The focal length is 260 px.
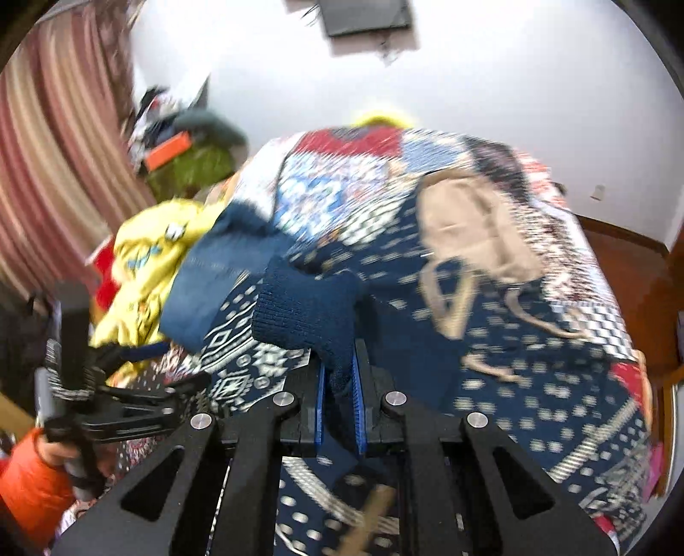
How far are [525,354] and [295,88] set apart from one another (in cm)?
147.6

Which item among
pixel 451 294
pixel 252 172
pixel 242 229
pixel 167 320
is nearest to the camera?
pixel 451 294

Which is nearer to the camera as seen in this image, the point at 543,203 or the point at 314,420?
the point at 314,420

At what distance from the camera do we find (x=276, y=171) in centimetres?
53.0

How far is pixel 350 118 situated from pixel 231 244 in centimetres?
108.3

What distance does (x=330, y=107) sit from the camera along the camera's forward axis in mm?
1148

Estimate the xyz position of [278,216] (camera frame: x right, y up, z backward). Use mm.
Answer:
(-115, 136, -520)

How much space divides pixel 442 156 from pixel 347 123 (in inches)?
37.13

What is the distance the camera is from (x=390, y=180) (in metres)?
0.487

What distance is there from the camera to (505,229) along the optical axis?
317mm

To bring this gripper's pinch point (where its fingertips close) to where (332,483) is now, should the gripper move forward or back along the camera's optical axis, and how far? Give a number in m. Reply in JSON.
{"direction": "forward", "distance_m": 0.036}

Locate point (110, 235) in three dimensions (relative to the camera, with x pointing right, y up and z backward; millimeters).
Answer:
(-1403, 296, -1182)

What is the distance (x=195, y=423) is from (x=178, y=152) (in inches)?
59.72

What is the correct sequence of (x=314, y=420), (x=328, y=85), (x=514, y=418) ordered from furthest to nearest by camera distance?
(x=328, y=85)
(x=514, y=418)
(x=314, y=420)

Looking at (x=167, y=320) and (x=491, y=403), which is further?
(x=167, y=320)

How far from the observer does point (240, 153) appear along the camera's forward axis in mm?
1521

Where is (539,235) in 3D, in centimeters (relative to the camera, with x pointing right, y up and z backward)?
(36.4, 8.3, -35.8)

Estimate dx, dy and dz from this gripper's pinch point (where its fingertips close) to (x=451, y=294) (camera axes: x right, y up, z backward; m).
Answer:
(0.116, 0.024, -0.116)

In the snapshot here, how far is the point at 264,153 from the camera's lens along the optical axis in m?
0.596

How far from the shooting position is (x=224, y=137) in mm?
1299

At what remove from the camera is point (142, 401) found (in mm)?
144

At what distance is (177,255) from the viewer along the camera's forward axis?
1.464 ft

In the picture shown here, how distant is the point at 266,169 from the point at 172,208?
25.4 cm

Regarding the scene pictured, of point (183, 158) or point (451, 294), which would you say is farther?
point (183, 158)

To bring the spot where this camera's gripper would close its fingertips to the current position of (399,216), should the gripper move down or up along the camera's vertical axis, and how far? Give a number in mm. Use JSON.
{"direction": "up", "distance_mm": 131}

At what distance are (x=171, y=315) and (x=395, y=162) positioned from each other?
515 mm

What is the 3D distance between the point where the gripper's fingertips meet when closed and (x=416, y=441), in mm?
73
